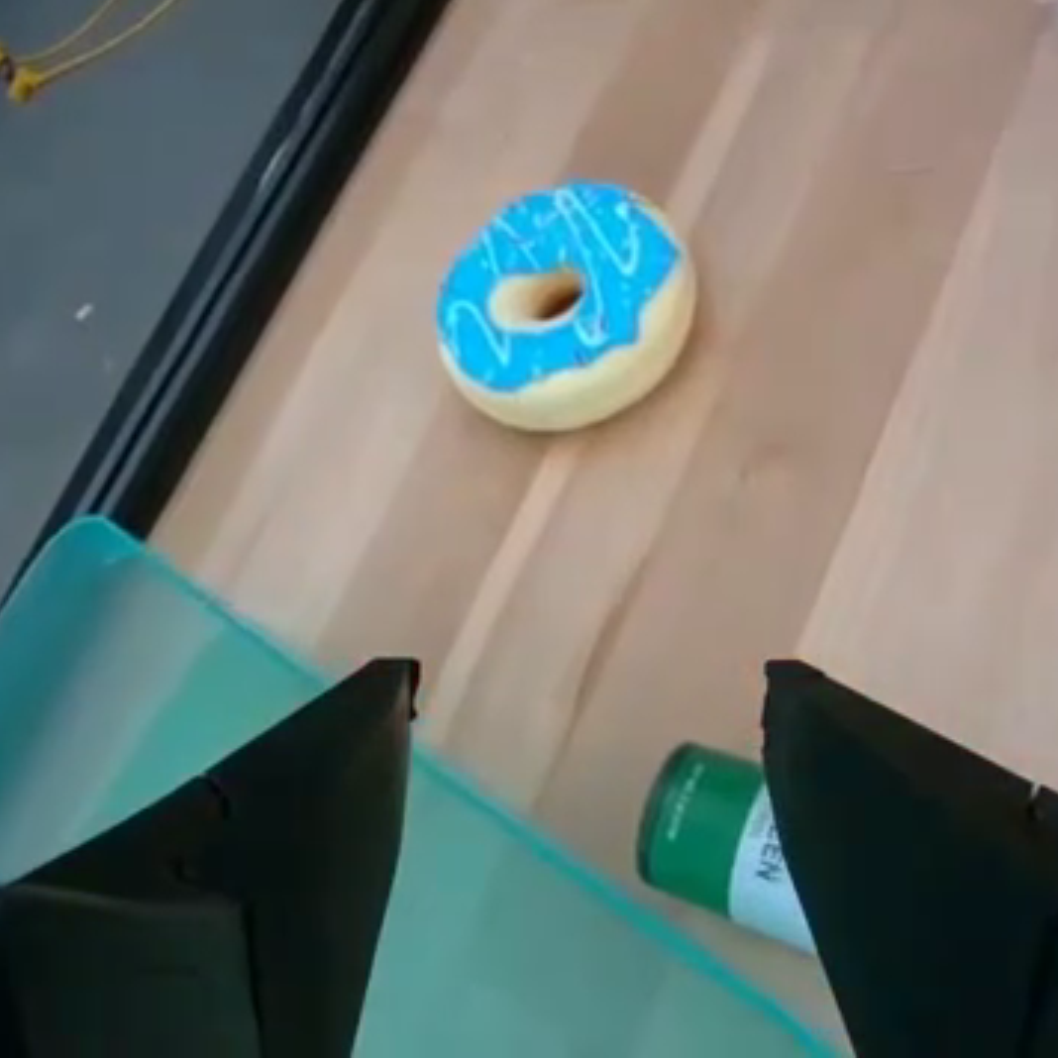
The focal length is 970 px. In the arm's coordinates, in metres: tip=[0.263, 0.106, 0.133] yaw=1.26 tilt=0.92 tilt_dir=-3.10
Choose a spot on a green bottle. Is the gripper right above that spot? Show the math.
Green bottle: at (726, 836)
Going straight down, the gripper lands at: (789, 880)
Error right in the picture ~ -0.007 m
Error up in the picture ~ 0.004 m
Picture right, in the arm's axes = (cos(yaw), sin(yaw)) = (cos(1.26), sin(1.26)) = (0.306, 0.952)
Picture up, in the arm's axes = (-sin(yaw), cos(yaw)) = (-0.952, 0.306)
Move = error right * picture right + error up * picture up = -0.007 * (0.306, 0.952) + 0.004 * (-0.952, 0.306) = (-0.006, -0.005) m
New position = tip + move = (0.263, 0.106) + (-0.006, -0.005) = (0.257, 0.101) m
Length of the move = sqrt((-0.006)**2 + (-0.005)**2) = 0.008 m
Lined up (within 0.02 m)? 0.008 < 0.02, so yes
